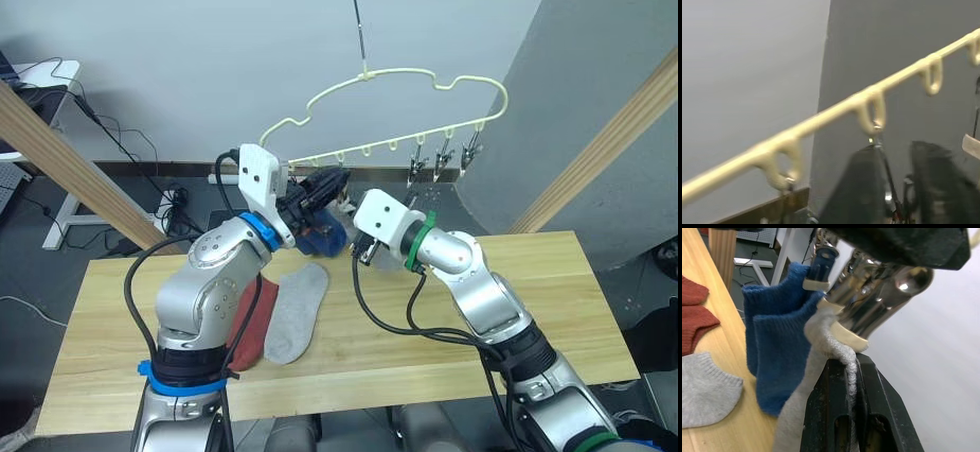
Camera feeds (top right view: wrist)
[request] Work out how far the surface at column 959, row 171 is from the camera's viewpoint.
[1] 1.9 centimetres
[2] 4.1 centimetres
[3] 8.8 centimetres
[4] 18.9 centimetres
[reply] [3] 8.8 centimetres
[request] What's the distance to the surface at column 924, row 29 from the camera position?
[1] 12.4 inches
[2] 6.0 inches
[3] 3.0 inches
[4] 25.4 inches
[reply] [4] 25.4 inches
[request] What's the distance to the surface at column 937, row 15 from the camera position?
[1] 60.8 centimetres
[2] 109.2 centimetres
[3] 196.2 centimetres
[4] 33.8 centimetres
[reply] [1] 60.8 centimetres
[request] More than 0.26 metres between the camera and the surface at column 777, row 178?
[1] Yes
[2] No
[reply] [2] No
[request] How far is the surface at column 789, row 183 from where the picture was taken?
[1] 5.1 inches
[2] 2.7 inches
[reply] [1] 5.1 inches
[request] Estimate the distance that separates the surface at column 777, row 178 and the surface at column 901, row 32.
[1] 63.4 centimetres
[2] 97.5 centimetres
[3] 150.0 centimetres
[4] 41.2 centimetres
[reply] [1] 63.4 centimetres
